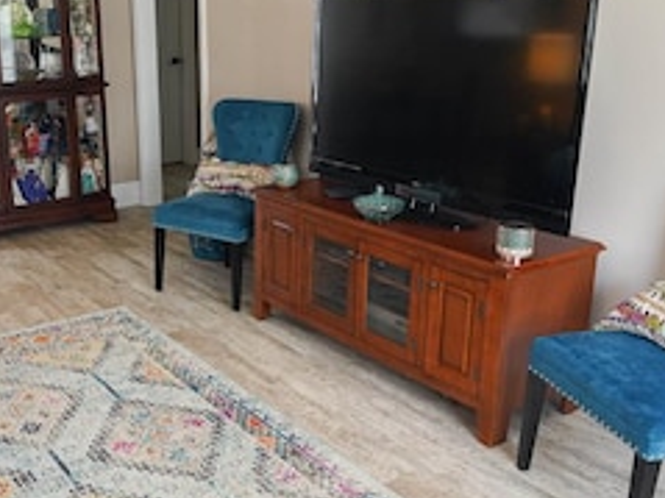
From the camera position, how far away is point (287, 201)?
11.6ft

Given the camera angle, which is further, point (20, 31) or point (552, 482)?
point (20, 31)

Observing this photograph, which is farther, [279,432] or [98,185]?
[98,185]

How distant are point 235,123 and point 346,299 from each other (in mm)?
1369

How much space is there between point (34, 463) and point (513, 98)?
198 cm

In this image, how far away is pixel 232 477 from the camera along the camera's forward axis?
2.58 m

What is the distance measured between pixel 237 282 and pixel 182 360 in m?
0.63

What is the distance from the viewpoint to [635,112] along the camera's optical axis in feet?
9.69

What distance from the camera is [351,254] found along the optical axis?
3.28 metres

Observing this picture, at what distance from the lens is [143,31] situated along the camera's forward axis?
17.7 ft

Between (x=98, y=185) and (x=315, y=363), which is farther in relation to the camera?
(x=98, y=185)

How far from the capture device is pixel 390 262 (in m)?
3.13

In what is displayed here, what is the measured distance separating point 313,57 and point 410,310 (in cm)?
140

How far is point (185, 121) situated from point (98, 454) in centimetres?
459

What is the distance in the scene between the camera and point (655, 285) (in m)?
2.77

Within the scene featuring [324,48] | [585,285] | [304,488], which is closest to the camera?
[304,488]

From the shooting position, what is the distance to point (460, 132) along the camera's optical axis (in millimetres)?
3083

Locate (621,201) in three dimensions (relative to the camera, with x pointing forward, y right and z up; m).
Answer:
(3.07, 0.97, 0.17)

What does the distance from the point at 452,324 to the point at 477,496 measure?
59cm

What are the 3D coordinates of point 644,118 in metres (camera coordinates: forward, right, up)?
(2.94, 1.00, 0.44)

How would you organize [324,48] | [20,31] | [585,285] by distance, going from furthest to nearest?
[20,31]
[324,48]
[585,285]

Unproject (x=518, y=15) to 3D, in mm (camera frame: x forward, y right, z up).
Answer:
(2822, 587, 769)

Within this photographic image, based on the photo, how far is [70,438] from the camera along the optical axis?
2.72 metres
